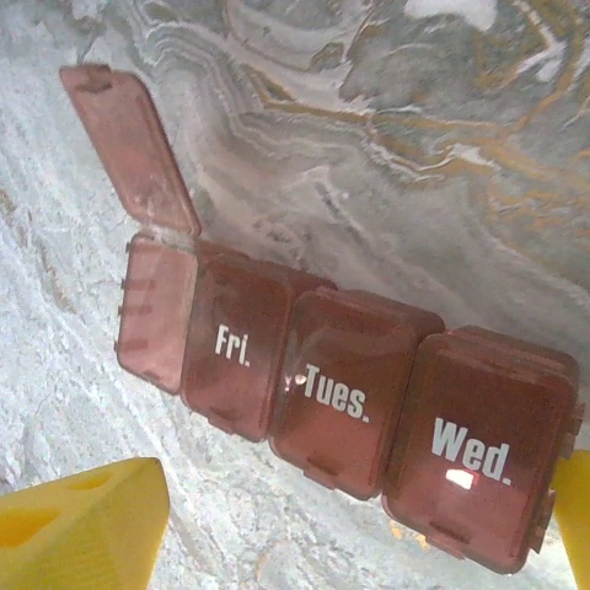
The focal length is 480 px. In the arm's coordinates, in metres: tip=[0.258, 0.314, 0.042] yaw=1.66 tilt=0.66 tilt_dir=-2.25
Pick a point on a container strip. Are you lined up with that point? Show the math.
Container strip: pixel (353, 393)
Spot straight below the gripper: (365, 473)
Offset right in the picture ≈ -0.002 m
Offset up in the picture ≈ 0.015 m
Picture right, in the arm's axes = (cos(yaw), sin(yaw)) = (cos(1.66), sin(1.66)) = (-0.089, 0.996)
Picture up, in the arm's axes = (-sin(yaw), cos(yaw)) = (-0.996, -0.089)
Move = offset right * picture right + offset up * picture up = -0.002 * (-0.089, 0.996) + 0.015 * (-0.996, -0.089) = (-0.015, -0.003) m
New position = tip + move = (0.258, 0.314) + (-0.015, -0.003) = (0.243, 0.311) m
Length of the move = sqrt((-0.015)^2 + (-0.003)^2) = 0.015 m
Lined up (within 0.02 m)? 0.015 < 0.02, so yes
